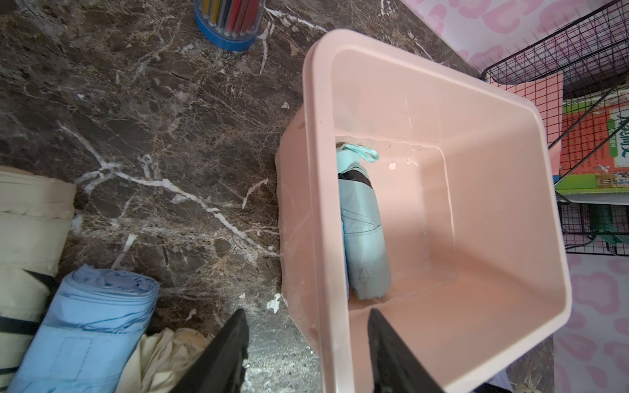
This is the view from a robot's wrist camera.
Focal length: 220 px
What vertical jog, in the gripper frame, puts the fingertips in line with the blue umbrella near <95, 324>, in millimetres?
down 48 mm
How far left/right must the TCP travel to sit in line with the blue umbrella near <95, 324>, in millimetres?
left 140 mm
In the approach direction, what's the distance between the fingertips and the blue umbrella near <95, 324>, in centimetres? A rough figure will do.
3 cm
